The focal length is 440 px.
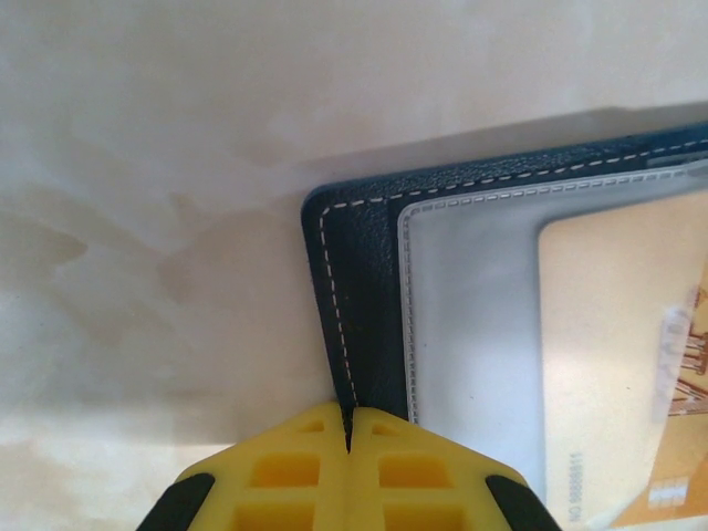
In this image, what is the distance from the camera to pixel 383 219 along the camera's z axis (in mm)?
75

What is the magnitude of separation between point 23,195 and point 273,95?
41 mm

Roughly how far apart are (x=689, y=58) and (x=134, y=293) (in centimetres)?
10.1

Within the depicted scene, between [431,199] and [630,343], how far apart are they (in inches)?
2.42

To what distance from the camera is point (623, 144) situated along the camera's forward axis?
0.074m

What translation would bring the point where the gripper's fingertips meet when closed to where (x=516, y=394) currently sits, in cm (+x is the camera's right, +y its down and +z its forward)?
(3.8, -0.6, 0.5)

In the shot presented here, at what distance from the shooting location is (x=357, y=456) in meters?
0.069

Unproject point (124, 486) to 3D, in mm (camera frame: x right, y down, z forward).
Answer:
(-49, 48, 95)

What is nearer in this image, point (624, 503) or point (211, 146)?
point (211, 146)

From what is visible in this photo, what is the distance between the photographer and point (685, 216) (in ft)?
0.276

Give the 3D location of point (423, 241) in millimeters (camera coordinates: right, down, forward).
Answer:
(14, -5, 78)

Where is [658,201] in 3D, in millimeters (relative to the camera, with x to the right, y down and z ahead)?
(59, -13, 82)

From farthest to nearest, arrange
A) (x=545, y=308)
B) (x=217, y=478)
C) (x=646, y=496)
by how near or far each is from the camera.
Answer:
(x=646, y=496), (x=545, y=308), (x=217, y=478)

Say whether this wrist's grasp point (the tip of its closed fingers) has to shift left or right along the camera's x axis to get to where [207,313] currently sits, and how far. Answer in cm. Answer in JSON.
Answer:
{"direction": "left", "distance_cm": 2.6}

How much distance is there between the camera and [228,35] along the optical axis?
0.060 metres

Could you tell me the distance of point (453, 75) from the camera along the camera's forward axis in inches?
2.63

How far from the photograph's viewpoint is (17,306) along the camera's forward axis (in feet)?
0.242

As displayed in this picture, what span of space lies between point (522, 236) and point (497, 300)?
0.014 m

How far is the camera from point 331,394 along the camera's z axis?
9.1 centimetres

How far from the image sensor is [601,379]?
10.1cm

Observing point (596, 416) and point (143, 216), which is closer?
point (143, 216)

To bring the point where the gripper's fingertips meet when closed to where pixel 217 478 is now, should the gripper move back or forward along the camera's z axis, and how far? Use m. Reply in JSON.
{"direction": "back", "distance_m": 0.031}

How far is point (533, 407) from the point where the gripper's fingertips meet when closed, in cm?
4.4

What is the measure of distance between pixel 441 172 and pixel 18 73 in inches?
2.49

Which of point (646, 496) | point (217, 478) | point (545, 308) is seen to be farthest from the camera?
point (646, 496)
